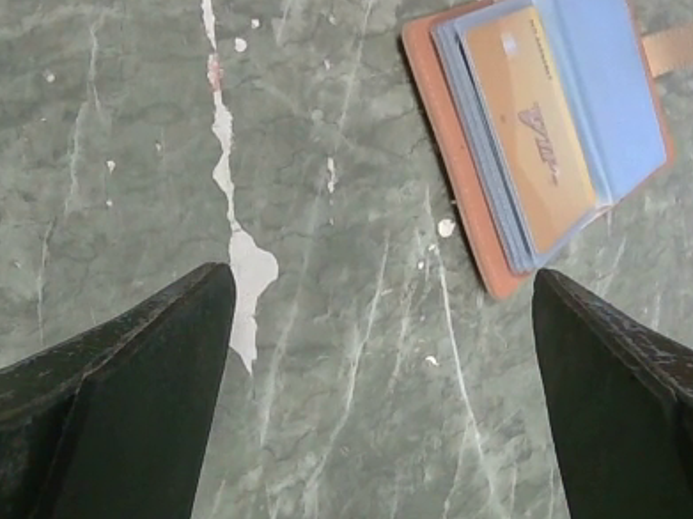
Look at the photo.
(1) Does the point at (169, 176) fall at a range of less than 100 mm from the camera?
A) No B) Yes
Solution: A)
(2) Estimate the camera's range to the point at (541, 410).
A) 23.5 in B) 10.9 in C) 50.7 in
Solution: B)
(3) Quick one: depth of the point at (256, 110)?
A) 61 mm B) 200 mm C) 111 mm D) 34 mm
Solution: B)
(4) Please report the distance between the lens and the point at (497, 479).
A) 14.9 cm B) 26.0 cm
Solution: B)
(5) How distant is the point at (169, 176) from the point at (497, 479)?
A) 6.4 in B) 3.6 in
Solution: A)
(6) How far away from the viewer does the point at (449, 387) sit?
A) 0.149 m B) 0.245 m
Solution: B)
